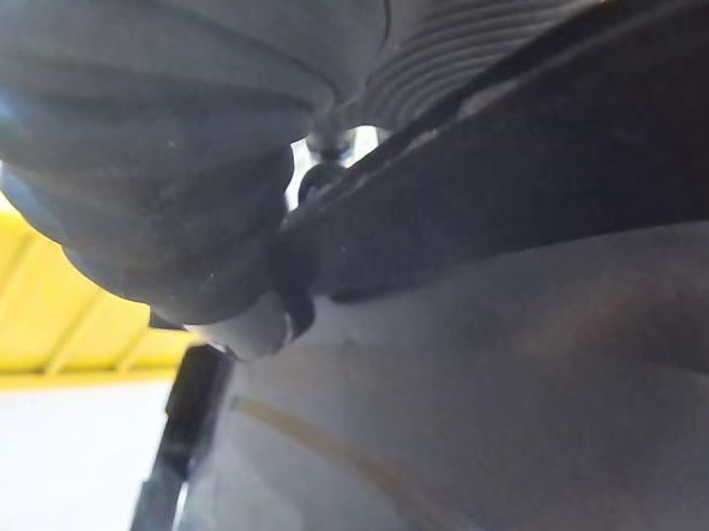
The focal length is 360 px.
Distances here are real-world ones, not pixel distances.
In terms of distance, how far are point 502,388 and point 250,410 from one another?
0.11 m

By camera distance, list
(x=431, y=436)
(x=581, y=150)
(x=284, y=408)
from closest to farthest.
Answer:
(x=581, y=150) → (x=431, y=436) → (x=284, y=408)

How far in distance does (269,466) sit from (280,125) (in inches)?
4.50

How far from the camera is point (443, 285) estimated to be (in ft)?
0.26

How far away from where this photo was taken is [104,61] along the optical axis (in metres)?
0.04

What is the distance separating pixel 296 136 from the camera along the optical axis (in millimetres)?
66

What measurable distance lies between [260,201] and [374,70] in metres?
0.03

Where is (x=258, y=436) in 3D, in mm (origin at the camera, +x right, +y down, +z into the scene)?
(-36, 65, 133)

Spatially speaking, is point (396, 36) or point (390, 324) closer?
point (396, 36)

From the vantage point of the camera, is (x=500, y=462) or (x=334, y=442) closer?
(x=500, y=462)

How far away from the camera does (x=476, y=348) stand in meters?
0.08

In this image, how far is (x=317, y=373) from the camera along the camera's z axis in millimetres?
110

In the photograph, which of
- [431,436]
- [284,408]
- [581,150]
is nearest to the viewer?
[581,150]

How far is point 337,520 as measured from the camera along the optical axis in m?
0.09

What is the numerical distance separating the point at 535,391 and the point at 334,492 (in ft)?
0.20

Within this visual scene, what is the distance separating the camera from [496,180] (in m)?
0.06

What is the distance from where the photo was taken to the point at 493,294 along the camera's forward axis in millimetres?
73

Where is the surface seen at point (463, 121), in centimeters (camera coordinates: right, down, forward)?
(1.8, -2.4, 6.2)

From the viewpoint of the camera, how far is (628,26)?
48 millimetres

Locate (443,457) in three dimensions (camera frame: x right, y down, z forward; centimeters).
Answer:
(1.9, 4.1, 7.6)

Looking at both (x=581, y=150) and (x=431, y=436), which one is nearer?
(x=581, y=150)

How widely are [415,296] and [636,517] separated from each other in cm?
5.2

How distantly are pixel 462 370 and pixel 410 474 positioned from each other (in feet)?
0.09
